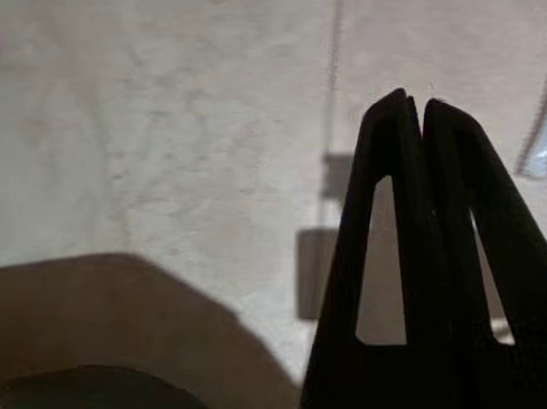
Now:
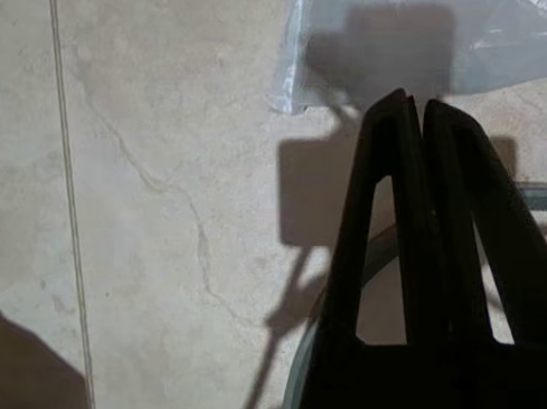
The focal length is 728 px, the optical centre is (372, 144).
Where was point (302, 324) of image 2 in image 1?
hidden
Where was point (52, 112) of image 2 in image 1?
[316, 145]
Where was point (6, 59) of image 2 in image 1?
[285, 93]
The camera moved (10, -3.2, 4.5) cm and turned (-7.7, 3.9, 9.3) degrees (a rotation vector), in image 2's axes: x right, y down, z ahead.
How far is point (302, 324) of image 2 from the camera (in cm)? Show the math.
Match in image 1: hidden, so can't triangulate
Estimated depth ≈ 37.4 cm
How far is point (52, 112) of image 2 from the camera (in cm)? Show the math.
Match in image 1: (316, 145)
Lens distortion: small
Without the rotation = (316, 145) rotated by (7.7, -3.9, -9.3) degrees = (258, 60)
Disparity in x = 258 - 52 = 206 px
Pixels from centre = 258 - 372 = -114 px
Depth = (focal length · move right - pixels from centre · move ahead) / disparity = (728 · 10 - (-114) · 4.5) / 206 = (7280 - (-513)) / 206 = 7793 / 206 = 37.8 cm
